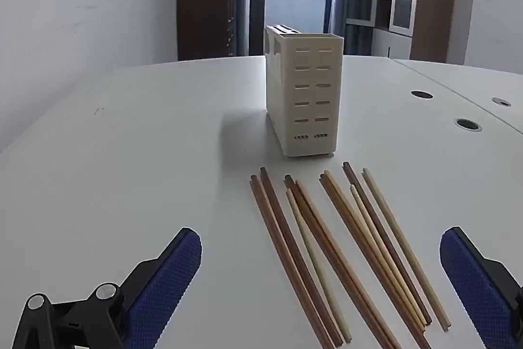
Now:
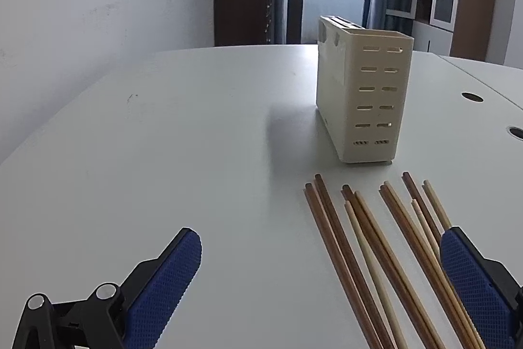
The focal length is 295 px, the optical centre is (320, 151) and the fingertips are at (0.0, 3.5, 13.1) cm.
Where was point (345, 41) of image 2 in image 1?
[281, 45]
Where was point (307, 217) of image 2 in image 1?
[252, 205]
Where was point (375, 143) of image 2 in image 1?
[315, 137]
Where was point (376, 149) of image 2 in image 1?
[316, 142]
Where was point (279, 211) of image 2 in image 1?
[227, 203]
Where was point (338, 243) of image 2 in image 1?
[279, 226]
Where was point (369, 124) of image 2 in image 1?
[307, 119]
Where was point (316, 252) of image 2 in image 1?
[259, 235]
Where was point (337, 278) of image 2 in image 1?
[277, 256]
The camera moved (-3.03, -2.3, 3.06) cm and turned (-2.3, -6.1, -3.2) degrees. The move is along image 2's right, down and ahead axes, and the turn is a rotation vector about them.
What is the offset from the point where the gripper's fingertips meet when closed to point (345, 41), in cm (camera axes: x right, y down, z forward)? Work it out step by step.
Match in image 1: (281, 45)
Lens distortion: too large to triangulate
Estimated depth ~ 28.9 cm
Right of the camera ~ 2.6 cm
Down from the camera ~ -11.3 cm
Offset = (right, down, depth) - fingertips = (2.6, -11.3, 28.9) - (0.0, 3.5, 13.1) = (2.6, -14.8, 15.8) cm
If I closed now, would that point be between the fingertips? no
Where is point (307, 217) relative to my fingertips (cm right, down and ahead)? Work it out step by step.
Match in image 1: (252, 205)
Lens distortion: small
With the camera's turn undone = (252, 205) rotated by (2.3, 6.1, 3.2) degrees = (282, 189)
Shift in y = 189 - 217 = -28 px
Pixels from centre = 189 - 151 = 38 px
Depth = (focal length * move down - pixels from centre * move ahead) / shift = (295 * (-2.3) - 38 * 3.06) / (-28) = (-678.5 - 116.28) / (-28) = -794.78 / (-28) = 28.4 cm
Right of the camera ~ -1.2 cm
Down from the camera ~ 6.5 cm
Offset = (right, down, depth) - fingertips = (-1.2, 6.5, 28.4) - (0.0, 3.5, 13.1) = (-1.2, 3.0, 15.3) cm
If I closed now, would that point be between the fingertips? no
